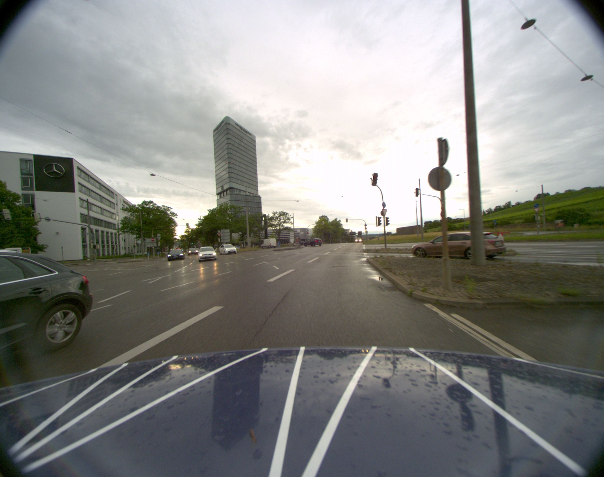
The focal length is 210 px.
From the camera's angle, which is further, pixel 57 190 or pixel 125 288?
pixel 57 190

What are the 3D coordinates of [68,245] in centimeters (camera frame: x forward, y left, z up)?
(4510, 4982, -94)

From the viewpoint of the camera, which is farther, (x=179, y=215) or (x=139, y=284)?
(x=179, y=215)

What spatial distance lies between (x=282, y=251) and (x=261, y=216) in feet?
166

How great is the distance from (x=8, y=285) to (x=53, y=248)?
62735 millimetres

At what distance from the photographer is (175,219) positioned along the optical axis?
68.2 metres

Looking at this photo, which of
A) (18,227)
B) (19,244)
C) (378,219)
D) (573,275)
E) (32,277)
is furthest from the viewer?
(18,227)

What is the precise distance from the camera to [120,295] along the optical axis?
753cm

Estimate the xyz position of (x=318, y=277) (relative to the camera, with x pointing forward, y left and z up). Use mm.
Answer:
(8772, -628, -1514)

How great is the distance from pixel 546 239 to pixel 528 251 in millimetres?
9422

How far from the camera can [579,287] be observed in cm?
492

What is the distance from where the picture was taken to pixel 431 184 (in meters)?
5.05

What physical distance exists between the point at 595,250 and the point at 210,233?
221ft

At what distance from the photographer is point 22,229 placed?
120 ft

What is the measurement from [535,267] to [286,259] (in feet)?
43.8

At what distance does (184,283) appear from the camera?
913 centimetres

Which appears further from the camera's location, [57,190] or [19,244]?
[57,190]

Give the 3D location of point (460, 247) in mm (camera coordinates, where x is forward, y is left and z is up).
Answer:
(10709, -7949, -337)

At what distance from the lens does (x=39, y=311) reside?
2.96 metres

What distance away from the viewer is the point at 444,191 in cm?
490

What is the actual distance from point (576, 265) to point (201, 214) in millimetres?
86040

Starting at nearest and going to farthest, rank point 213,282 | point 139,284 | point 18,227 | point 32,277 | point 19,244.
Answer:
point 32,277 → point 213,282 → point 139,284 → point 19,244 → point 18,227

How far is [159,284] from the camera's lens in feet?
30.7
